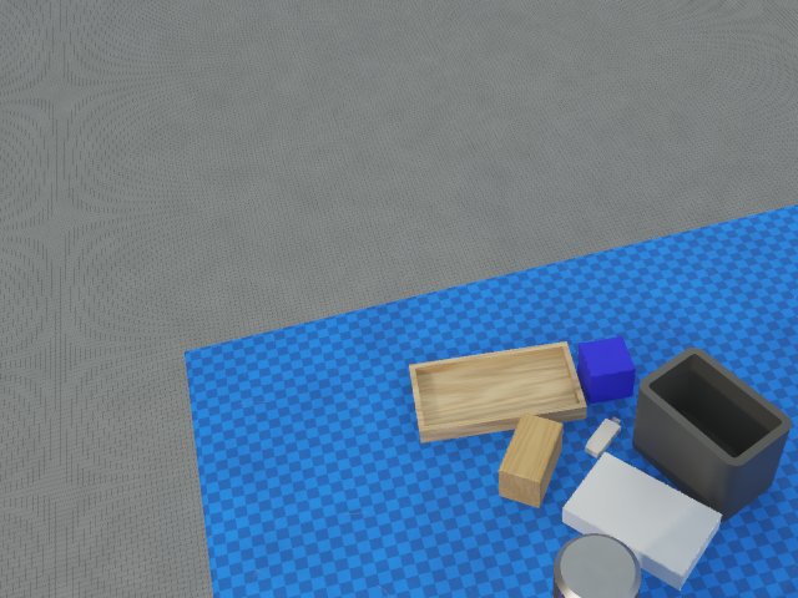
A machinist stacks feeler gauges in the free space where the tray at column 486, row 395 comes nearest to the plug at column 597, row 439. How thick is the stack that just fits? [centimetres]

1.6 cm

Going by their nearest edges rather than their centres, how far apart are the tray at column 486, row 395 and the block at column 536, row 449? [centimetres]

1.1 cm

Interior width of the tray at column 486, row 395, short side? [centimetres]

6.4 cm

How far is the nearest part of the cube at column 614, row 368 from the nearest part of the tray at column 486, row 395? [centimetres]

0.5 cm

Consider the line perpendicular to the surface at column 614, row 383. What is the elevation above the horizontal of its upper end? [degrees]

0°

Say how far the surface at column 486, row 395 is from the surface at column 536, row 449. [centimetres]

9.6 cm

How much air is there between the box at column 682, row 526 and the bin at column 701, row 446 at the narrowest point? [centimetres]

0.5 cm

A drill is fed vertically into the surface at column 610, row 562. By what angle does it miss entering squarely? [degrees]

0°

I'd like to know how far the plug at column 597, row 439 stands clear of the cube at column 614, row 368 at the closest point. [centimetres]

2.0 cm

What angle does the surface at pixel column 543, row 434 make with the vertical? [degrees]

90°

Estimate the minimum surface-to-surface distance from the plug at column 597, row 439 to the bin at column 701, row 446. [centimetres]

1.2 cm

